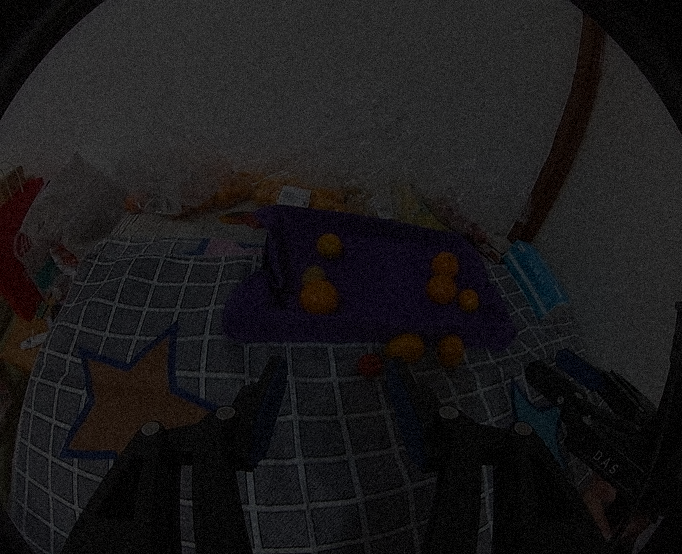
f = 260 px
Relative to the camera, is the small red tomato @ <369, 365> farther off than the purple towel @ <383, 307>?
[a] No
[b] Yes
a
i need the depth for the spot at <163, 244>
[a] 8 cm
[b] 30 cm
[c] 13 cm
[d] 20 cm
b
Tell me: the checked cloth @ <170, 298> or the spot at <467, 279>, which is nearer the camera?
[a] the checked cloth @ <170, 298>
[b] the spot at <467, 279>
a
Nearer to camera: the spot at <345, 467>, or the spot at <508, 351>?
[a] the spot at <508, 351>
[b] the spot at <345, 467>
b
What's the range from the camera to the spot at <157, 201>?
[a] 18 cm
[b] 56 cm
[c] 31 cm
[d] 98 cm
c
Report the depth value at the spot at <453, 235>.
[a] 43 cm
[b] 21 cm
a
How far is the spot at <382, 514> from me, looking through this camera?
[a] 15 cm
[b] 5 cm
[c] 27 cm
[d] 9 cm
a
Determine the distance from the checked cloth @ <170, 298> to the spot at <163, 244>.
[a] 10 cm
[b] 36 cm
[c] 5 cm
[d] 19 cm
a
